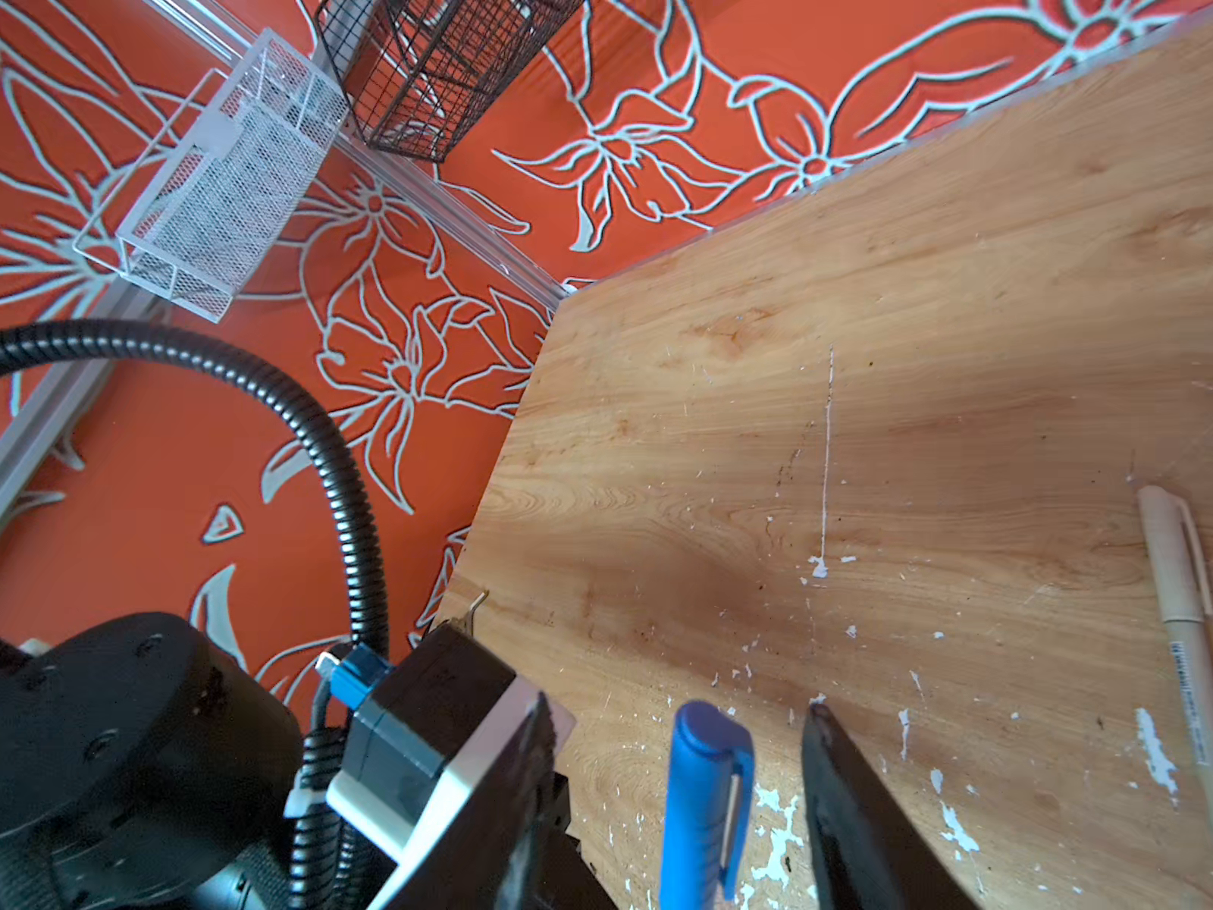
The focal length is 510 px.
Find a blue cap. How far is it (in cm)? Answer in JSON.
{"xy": [707, 794], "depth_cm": 9.4}
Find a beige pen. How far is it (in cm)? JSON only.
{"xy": [1192, 669], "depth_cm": 20.9}
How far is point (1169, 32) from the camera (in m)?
0.346
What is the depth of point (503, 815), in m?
0.068
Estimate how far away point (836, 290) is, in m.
0.445
